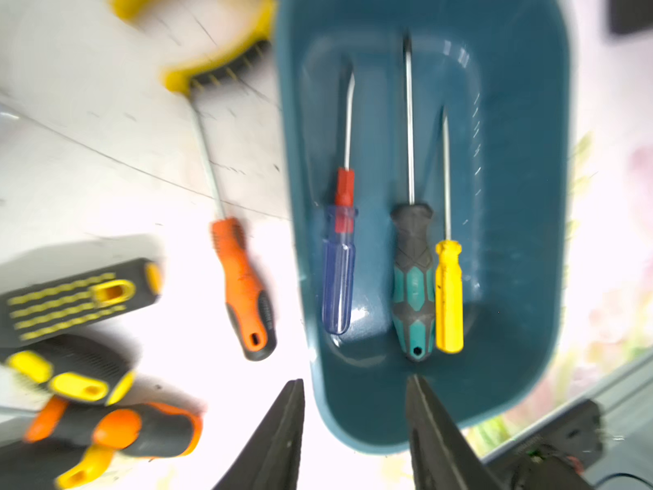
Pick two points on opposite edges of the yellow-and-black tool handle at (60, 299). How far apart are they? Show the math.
True size ≈ 2.3 cm
Opposite edges: (55, 280), (69, 328)
Size in the image = √((69 - 55)² + (328 - 280)²) = 50 px
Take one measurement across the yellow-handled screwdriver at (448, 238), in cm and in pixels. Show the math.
True size ≈ 15.1 cm
Opposite edges: (447, 122), (449, 352)
Size in the image = √((449 - 447)² + (352 - 122)²) = 230 px
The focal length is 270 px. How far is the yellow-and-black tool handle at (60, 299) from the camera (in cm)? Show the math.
Distance = focal length · true size / size in the image = 270 · 2.3 / 50 = 12.4 cm
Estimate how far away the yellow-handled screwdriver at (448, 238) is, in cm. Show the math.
Distance = focal length · true size / size in the image = 270 · 15.1 / 230 = 17.7 cm
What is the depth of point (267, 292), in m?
0.182
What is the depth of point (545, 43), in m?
0.159
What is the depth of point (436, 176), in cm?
19.7
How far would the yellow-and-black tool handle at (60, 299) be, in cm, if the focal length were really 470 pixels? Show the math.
Distance = focal length · true size / size in the image = 470 · 2.3 / 50 = 21.6 cm
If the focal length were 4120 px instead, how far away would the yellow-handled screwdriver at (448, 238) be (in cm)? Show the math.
Distance = focal length · true size / size in the image = 4120 · 15.1 / 230 = 270.5 cm
